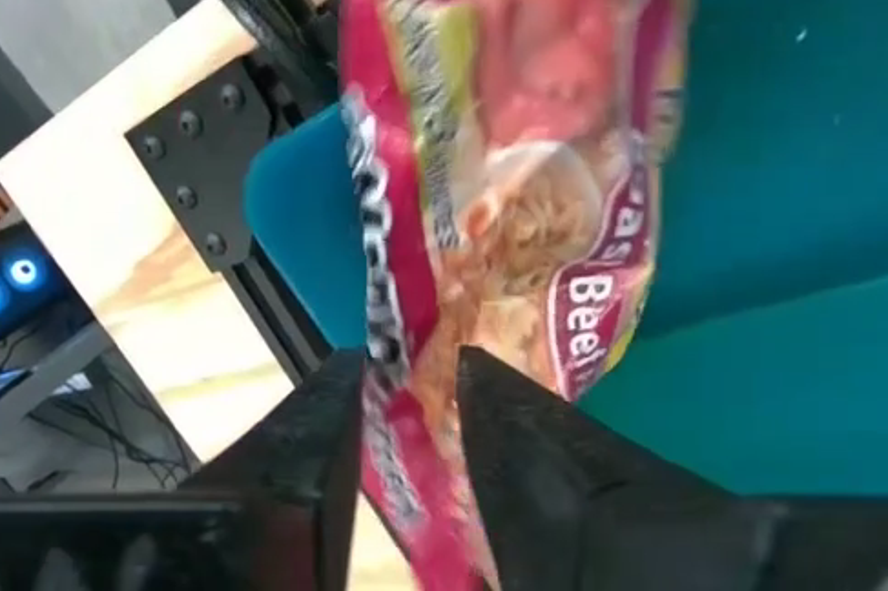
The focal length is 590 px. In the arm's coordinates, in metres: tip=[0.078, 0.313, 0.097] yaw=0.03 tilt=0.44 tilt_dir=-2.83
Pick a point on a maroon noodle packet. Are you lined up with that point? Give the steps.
Maroon noodle packet: pixel (498, 207)
Spot straight below the gripper: (412, 369)
Offset right in the picture ≈ 0.010 m
Offset up in the picture ≈ 0.028 m
Picture right, in the arm's axes = (cos(yaw), sin(yaw)) = (cos(0.03), sin(0.03)) = (1.000, 0.030)
Picture up, in the arm's axes = (-sin(yaw), cos(yaw)) = (-0.030, 1.000)
Move = offset right × picture right + offset up × picture up = 0.010 × (1.000, 0.030) + 0.028 × (-0.030, 1.000) = (0.009, 0.028) m
New position = tip + move = (0.078, 0.313) + (0.009, 0.028) = (0.087, 0.341) m
Distance to move = √(0.009² + 0.028²) = 0.029 m
Lined up (within 0.02 m)? 0.029 ≥ 0.02, so no
